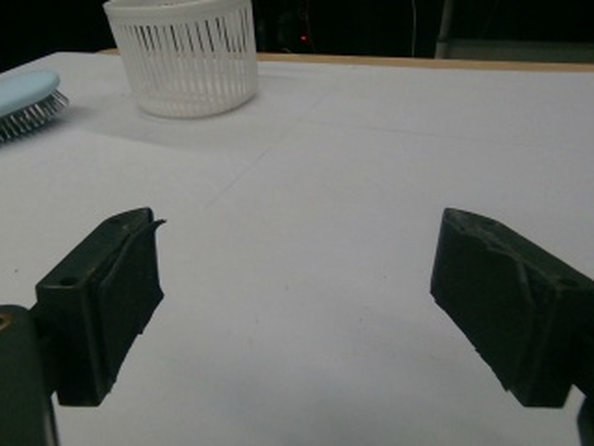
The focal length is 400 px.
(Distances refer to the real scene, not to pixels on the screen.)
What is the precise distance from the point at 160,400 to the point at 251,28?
0.31 meters

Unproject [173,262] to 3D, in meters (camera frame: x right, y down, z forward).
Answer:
(-0.065, 0.021, 0.207)

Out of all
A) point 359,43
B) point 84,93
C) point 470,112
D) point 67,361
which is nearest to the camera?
point 67,361

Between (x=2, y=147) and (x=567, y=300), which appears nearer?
(x=567, y=300)

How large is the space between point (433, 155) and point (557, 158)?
7.3 cm

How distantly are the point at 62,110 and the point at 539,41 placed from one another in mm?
1639

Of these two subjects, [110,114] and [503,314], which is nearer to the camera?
[503,314]

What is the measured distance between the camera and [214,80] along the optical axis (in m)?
0.34

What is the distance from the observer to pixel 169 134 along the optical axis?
0.34 metres

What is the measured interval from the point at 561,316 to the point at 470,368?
9.3cm

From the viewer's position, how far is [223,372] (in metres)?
0.15

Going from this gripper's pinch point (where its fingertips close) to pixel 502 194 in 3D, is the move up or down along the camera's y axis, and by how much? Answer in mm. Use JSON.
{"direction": "up", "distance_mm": 23}

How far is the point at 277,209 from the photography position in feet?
0.79

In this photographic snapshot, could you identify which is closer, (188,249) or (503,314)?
(503,314)

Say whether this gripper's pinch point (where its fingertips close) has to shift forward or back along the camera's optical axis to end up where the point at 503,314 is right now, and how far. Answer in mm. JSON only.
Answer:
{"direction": "back", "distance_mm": 32}

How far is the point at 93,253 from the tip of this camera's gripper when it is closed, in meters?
0.06

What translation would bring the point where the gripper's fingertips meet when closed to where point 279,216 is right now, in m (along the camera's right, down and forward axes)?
(-0.010, -0.010, 0.122)

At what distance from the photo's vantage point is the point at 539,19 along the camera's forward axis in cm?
147.0

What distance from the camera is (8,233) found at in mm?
237

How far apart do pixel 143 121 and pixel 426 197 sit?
0.26 meters

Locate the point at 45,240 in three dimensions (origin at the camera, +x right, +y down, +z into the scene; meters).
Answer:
(-0.151, 0.011, 0.229)

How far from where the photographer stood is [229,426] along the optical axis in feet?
0.45

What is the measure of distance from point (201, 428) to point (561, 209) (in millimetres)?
209

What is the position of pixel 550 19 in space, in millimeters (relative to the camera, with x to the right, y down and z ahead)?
(866, -700, 1458)

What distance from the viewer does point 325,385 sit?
0.15m

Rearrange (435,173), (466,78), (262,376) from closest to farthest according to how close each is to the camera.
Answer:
(262,376)
(435,173)
(466,78)

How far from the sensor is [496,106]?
33.3 cm
